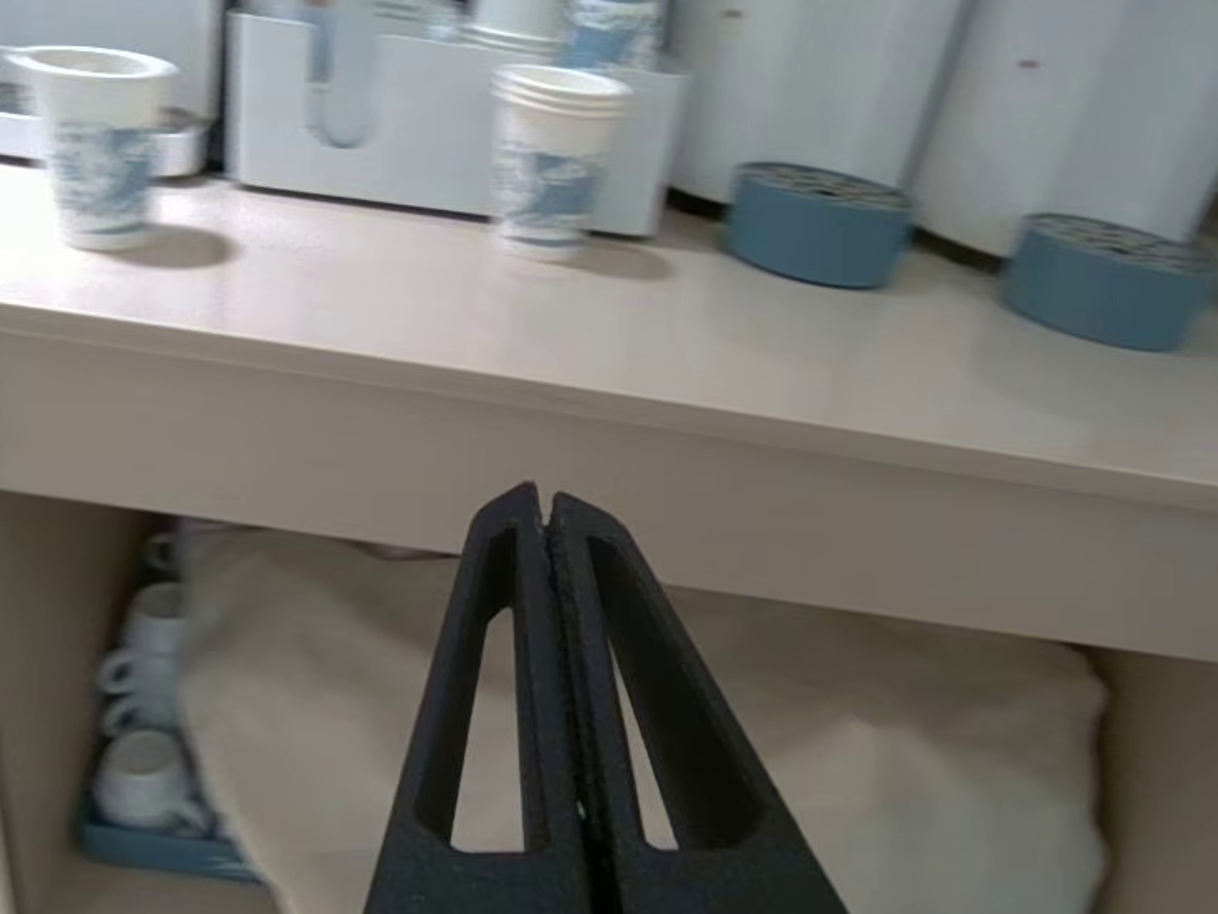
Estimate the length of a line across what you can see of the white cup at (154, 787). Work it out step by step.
Physical size ≈ 7.5 cm
Opposite edges: (148, 830), (163, 732)
Apparent size = sqrt((163 - 148)^2 + (830 - 732)^2) = 99 px
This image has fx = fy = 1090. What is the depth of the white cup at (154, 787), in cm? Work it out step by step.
Depth = focal length * physical size / apparent size = 1090 * 7.5 / 99 = 82.6 cm
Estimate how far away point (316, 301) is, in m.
0.550
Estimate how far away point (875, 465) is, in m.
0.517
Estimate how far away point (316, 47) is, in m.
0.649
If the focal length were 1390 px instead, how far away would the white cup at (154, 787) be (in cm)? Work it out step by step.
Depth = focal length * physical size / apparent size = 1390 * 7.5 / 99 = 105.3 cm
